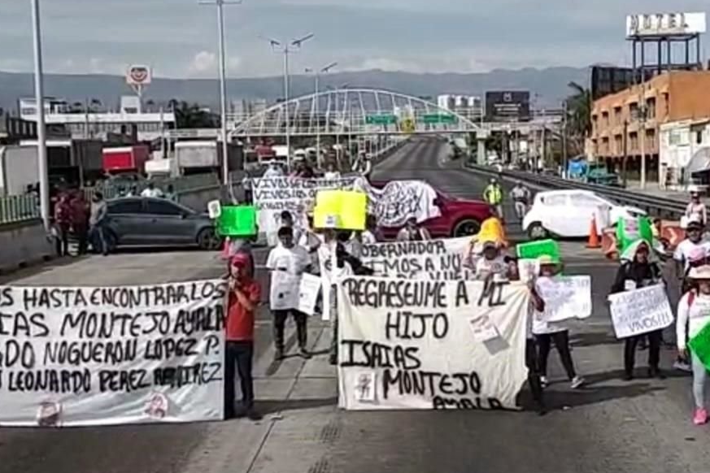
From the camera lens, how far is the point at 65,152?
63.0 metres

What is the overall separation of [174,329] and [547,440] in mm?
3493

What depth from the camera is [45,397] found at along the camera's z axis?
12.3 meters

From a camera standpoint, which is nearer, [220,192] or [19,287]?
[19,287]

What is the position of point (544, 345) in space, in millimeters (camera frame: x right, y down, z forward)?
(1858, 1072, 13557)

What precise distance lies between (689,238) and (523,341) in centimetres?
448

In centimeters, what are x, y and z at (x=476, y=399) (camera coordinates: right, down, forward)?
(111, 148, 1257)

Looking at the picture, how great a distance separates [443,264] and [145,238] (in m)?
20.4

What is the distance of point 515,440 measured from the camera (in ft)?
36.9

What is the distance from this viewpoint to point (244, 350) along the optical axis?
40.8 feet

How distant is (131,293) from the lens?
40.8 feet

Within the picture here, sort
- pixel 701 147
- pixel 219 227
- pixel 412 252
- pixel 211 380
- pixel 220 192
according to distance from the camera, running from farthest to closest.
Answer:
pixel 701 147 > pixel 220 192 > pixel 219 227 > pixel 412 252 > pixel 211 380

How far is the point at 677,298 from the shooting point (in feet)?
67.5

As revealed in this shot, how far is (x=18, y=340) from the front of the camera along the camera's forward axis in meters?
12.4

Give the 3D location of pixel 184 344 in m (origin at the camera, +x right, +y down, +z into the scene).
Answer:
(-1.53, 0.97, 12.38)

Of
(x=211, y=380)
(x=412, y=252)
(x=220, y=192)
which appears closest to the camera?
(x=211, y=380)

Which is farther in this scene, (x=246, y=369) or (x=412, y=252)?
(x=412, y=252)

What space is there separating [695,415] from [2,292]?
20.5 feet

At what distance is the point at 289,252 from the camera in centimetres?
1605

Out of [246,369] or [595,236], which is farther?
[595,236]

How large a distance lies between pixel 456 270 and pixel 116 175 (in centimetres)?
5400

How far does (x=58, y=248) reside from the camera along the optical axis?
3536 centimetres

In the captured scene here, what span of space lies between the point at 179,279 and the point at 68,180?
34.7m
